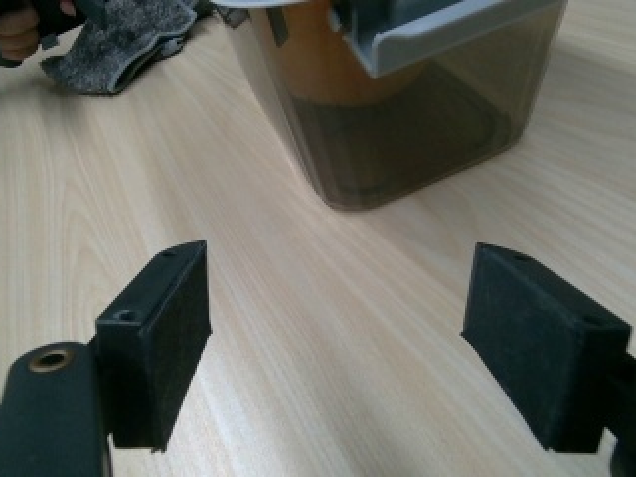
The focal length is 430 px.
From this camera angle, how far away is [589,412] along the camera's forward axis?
0.07 meters

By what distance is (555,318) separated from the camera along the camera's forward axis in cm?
7.3

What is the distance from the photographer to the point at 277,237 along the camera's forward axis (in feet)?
0.78

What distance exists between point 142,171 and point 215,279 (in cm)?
12.9

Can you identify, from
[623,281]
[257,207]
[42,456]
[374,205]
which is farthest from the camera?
[257,207]

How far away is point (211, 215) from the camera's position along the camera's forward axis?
10.26 inches

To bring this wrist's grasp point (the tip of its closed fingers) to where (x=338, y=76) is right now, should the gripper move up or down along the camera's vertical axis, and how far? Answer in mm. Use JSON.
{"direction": "up", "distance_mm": 68}

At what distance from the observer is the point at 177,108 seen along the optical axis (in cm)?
35.7

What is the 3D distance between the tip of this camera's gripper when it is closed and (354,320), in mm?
89

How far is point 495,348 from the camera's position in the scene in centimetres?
9.1

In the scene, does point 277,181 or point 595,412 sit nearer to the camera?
point 595,412

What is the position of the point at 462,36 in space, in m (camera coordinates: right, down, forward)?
(0.045, -0.064, 0.139)

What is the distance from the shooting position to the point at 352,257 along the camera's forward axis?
21.8 cm

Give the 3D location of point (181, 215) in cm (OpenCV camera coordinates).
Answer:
(-8.5, -1.4, 26.7)

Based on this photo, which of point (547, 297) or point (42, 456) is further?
point (547, 297)

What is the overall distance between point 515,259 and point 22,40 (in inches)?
18.85

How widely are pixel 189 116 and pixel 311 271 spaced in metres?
0.20

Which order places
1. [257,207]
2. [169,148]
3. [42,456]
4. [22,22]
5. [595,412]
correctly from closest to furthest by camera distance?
[42,456], [595,412], [257,207], [169,148], [22,22]

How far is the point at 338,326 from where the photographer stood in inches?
7.65

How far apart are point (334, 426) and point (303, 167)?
13.9 cm

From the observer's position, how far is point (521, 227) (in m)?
0.21

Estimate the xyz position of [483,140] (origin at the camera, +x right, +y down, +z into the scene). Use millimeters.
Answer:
(86, -51, 229)

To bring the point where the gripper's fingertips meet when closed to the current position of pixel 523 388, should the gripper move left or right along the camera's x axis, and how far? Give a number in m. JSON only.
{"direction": "right", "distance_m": 0.035}

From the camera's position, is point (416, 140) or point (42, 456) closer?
point (42, 456)

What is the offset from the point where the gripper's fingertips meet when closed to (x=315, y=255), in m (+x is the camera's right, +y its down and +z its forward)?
(-0.005, 0.002, 0.111)

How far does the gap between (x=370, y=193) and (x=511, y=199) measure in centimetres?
7.1

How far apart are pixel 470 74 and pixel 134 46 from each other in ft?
1.15
